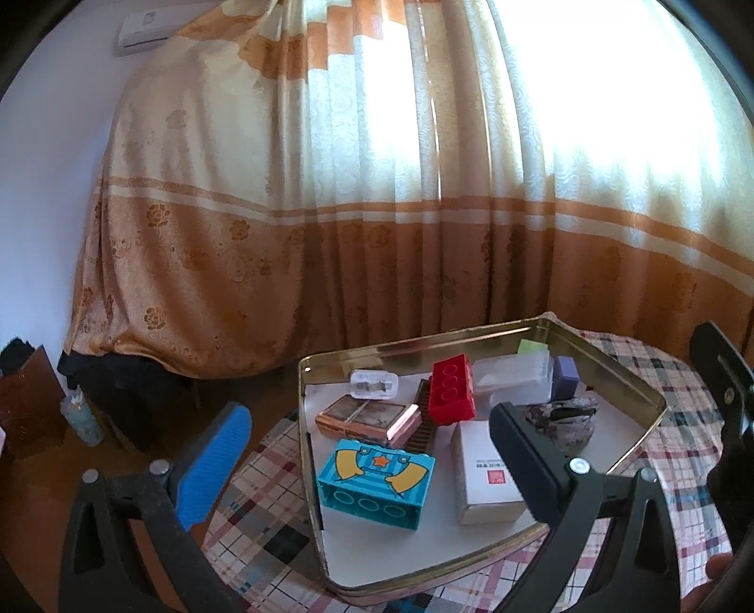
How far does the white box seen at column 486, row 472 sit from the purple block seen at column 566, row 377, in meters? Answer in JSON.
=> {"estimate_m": 0.121}
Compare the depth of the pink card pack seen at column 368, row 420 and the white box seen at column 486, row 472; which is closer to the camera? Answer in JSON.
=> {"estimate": "white box"}
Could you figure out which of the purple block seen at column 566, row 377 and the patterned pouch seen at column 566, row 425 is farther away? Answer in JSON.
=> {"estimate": "purple block"}
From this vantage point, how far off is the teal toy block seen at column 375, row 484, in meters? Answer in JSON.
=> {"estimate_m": 0.143}
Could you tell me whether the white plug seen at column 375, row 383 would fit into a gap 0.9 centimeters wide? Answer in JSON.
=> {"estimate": false}
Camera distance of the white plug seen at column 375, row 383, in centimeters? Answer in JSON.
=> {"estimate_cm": 22.1}
